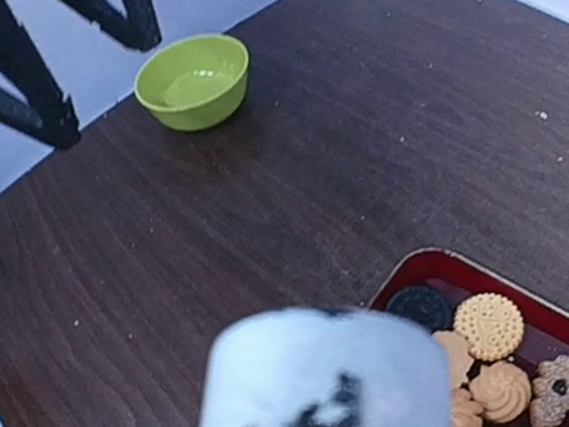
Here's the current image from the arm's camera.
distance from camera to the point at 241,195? 42.4cm
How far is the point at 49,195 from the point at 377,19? 40.9cm
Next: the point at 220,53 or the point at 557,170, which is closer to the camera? the point at 557,170
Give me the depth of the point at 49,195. 46.4cm
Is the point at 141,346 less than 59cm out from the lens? yes
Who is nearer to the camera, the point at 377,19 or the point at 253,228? the point at 253,228
